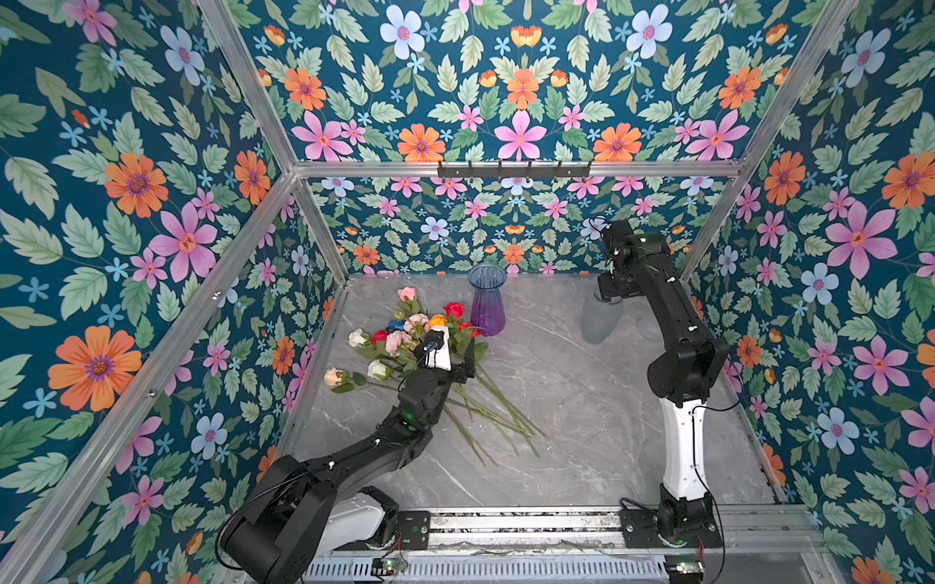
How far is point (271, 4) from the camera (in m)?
0.692
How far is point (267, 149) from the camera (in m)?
0.873
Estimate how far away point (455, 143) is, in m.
0.902
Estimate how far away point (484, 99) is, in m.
0.821
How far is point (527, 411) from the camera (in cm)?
92.0
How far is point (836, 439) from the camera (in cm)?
71.6
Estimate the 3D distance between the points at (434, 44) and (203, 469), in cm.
96.3
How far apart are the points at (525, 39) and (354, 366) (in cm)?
89.1
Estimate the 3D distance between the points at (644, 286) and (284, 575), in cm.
67.2
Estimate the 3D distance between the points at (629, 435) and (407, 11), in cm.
104.1
